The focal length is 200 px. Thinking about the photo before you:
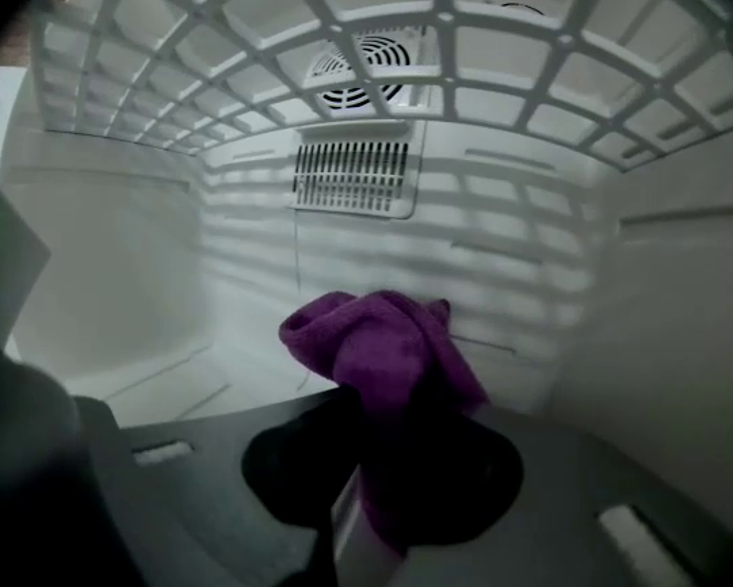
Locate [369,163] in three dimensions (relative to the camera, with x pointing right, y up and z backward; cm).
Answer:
(0.1, 8.8, -12.4)

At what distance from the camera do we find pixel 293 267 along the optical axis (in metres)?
0.161

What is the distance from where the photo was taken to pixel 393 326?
0.291 feet

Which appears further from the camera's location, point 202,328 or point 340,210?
point 202,328

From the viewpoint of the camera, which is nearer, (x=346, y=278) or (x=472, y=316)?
(x=472, y=316)

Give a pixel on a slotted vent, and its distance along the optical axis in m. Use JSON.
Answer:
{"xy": [361, 171], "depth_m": 0.127}

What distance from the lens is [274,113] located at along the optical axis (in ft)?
0.322

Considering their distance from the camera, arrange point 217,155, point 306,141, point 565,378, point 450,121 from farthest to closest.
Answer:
point 217,155, point 306,141, point 565,378, point 450,121

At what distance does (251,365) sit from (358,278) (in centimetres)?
15.4

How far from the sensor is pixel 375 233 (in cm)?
13.2

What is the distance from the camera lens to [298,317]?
10.5 cm

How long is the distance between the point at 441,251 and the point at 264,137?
18.2cm

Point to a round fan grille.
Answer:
(370, 54)

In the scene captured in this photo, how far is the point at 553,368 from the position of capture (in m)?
0.104

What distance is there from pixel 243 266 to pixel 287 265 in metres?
0.055

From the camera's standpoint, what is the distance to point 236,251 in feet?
0.587

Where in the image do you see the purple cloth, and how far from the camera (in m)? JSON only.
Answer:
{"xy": [381, 340], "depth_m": 0.087}

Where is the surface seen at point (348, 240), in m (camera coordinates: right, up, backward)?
(-0.013, 0.037, -0.140)

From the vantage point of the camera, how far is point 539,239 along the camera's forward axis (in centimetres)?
9.5

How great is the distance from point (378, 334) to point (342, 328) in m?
0.017
